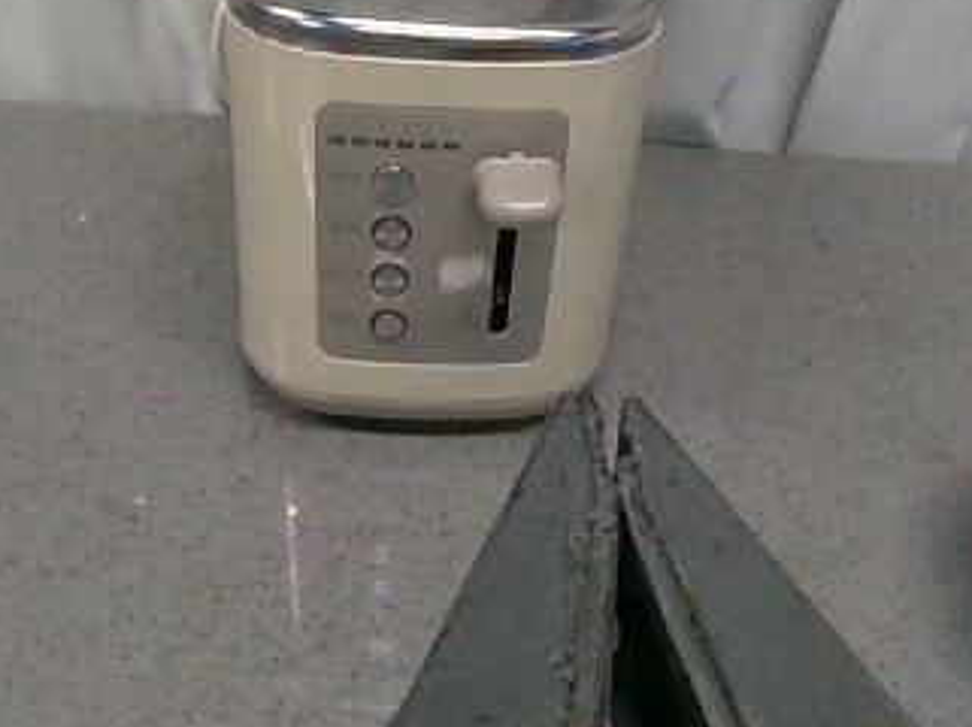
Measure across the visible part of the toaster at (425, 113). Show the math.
Physical size ≈ 14.1 cm
Edge pixels: (231, 113), (640, 113)
Size in the image = 640 - 231 = 409 px
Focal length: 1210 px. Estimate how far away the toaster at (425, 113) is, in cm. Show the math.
Distance from the camera = focal length * physical size / size in the image = 1210 * 14.1 / 409 = 41.7 cm
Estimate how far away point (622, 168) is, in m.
0.431
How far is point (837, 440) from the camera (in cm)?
50.5
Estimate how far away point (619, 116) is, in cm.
41.7
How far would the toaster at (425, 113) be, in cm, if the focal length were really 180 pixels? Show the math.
Distance from the camera = focal length * physical size / size in the image = 180 * 14.1 / 409 = 6.2 cm
